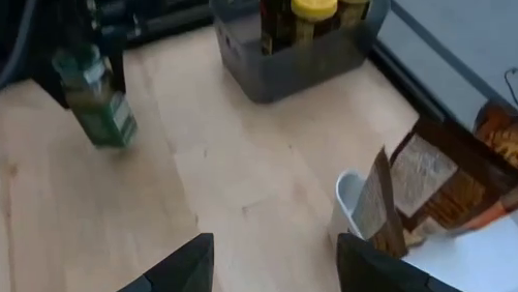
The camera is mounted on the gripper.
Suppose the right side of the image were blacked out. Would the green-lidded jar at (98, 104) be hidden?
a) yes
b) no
b
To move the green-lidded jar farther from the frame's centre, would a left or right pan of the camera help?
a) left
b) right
b
